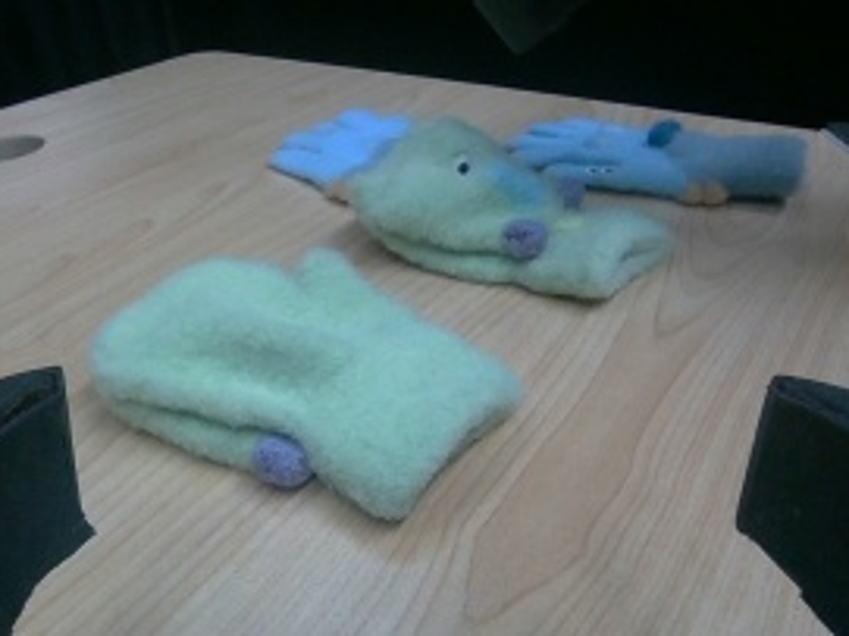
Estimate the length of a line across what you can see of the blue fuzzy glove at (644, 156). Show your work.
True span ≈ 13.3 cm
Endpoints: (515, 139), (801, 178)
Apparent span = √((801 − 515)² + (178 − 139)²) = 289 px
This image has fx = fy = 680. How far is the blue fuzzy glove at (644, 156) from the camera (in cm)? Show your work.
Distance = focal length × true span / apparent span = 680 × 13.3 / 289 = 31.3 cm
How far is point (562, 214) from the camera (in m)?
0.250
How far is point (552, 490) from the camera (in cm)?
17.2
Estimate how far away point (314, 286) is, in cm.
21.6
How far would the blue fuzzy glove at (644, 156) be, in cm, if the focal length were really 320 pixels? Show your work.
Distance = focal length × true span / apparent span = 320 × 13.3 / 289 = 14.7 cm
